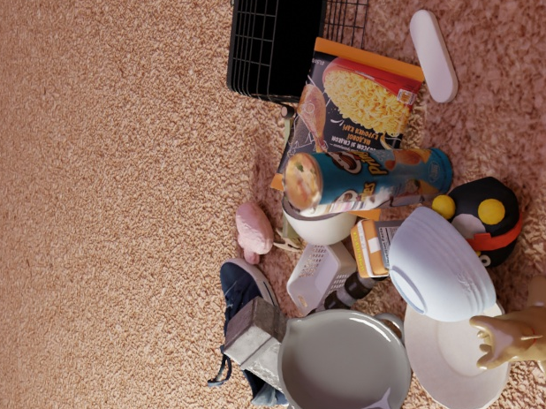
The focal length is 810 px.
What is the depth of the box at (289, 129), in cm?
130.0
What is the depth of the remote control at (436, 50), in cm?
108.9
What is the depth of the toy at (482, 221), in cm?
98.2
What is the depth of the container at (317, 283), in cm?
126.8
